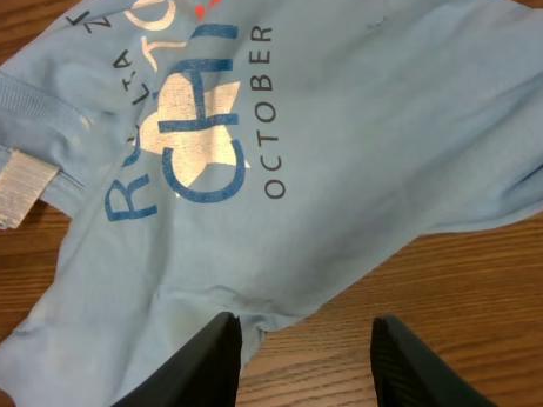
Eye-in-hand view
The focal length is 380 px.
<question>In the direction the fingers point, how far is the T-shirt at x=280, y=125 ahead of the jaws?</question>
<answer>19 cm.</answer>
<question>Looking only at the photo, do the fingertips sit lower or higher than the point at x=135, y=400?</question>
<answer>Higher.</answer>
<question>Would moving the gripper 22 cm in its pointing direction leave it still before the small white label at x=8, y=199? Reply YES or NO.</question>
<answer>NO.</answer>
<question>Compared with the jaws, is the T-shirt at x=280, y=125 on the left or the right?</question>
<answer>Left.</answer>
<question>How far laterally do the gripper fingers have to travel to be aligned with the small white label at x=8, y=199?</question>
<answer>Left by 19 cm.</answer>
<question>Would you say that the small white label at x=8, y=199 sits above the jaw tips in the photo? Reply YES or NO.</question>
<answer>YES.</answer>
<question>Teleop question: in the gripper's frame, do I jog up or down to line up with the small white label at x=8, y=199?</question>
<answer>Down.</answer>
